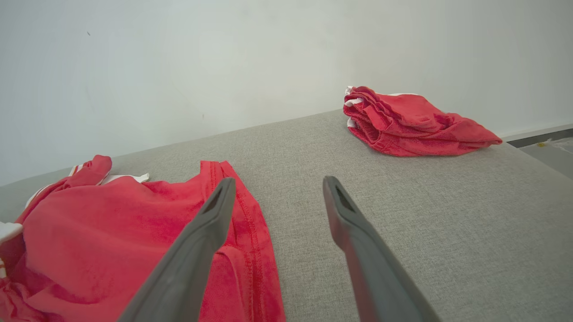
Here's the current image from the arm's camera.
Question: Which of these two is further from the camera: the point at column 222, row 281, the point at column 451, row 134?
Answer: the point at column 451, row 134

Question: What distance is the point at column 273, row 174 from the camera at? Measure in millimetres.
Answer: around 274 mm

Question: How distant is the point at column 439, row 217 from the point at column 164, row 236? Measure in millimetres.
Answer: around 252 mm

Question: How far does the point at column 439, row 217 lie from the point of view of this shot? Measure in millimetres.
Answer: around 192 mm

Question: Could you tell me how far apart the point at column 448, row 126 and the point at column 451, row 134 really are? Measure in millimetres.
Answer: around 15 mm

